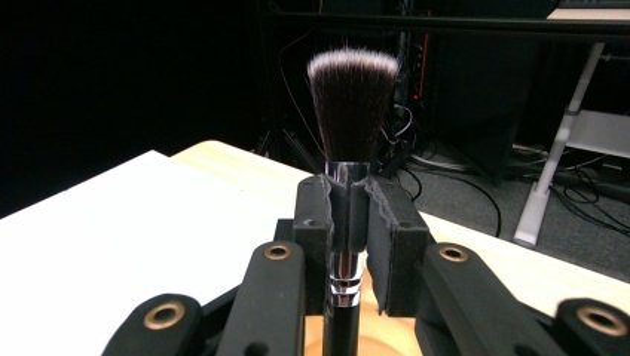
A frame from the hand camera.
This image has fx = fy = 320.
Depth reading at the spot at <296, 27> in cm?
114.7 cm.

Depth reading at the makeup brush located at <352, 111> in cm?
8.5 cm.

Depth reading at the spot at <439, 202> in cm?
143.2 cm.

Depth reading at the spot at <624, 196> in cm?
131.2 cm.

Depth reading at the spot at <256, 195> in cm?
37.8 cm.

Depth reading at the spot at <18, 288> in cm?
28.5 cm.

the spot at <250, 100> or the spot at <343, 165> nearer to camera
The spot at <343, 165>.

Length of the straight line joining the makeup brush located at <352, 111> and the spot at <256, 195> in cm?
30.6 cm.

